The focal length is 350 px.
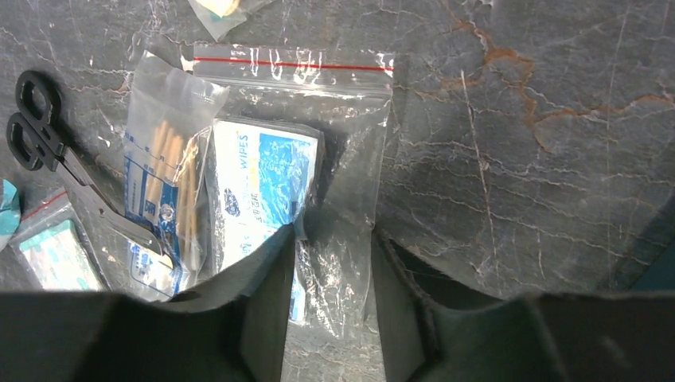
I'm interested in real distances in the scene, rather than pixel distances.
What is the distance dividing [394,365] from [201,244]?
0.14 m

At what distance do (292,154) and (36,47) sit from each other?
6.65 inches

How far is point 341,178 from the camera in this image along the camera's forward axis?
0.494ft

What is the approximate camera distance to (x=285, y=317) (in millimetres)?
117

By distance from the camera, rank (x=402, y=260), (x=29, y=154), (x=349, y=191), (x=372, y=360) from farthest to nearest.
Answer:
(x=29, y=154)
(x=372, y=360)
(x=349, y=191)
(x=402, y=260)

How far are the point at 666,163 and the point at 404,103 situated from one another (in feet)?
0.29

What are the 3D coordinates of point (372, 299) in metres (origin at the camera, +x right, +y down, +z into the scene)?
(0.017, 0.051, 0.164)

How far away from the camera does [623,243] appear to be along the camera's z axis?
0.12 metres

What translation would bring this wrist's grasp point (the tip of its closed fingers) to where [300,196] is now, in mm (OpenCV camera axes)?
(-14, -15, 0)

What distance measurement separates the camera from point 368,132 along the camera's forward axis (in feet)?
0.46

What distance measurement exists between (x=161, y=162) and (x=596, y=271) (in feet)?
0.62

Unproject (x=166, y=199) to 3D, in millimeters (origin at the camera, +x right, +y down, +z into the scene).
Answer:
(-79, 3, 161)

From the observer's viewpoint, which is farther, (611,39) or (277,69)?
(277,69)

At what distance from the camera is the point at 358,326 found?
0.17m

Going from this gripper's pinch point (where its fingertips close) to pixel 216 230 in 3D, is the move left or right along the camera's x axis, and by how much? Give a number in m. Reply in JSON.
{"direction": "left", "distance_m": 0.062}

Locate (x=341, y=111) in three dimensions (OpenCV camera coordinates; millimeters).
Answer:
(3, -33, 143)

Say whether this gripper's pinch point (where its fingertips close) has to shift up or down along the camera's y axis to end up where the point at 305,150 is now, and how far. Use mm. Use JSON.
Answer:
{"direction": "up", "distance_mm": 34}

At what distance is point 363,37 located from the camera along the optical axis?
0.13 metres

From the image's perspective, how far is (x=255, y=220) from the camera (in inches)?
6.45

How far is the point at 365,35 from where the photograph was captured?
131 mm

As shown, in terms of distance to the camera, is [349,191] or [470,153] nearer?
[470,153]

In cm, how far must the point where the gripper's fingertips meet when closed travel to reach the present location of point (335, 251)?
1.7

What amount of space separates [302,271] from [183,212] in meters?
0.07

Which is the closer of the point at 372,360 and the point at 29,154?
the point at 372,360

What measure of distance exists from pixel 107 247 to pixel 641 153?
0.28 m

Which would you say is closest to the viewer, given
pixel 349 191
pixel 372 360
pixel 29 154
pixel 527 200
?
pixel 527 200

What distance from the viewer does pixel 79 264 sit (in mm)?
229
